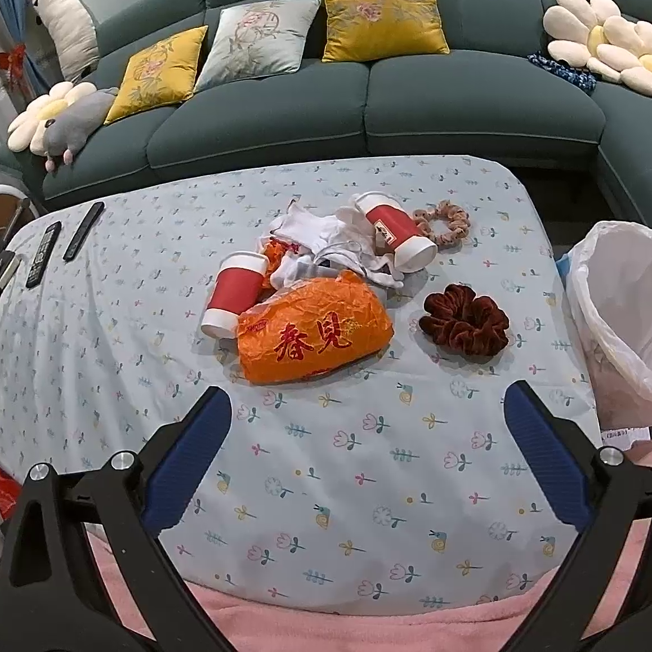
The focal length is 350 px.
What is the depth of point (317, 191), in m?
0.497
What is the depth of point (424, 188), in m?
0.475
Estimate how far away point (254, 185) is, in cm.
52.7
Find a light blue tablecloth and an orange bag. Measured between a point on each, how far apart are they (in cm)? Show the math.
Light blue tablecloth: at (342, 472), depth ~ 26.4 cm
Orange bag: at (313, 334), depth ~ 30.2 cm
Gap across the image ~ 11.9 cm
Depth gap = 30.2 - 26.4 = 3.8 cm
Distance = sqrt(gap across the image**2 + depth gap**2) = sqrt(11.9**2 + 3.8**2) = 12.5 cm
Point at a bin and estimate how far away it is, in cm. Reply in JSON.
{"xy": [651, 314], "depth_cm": 40.1}
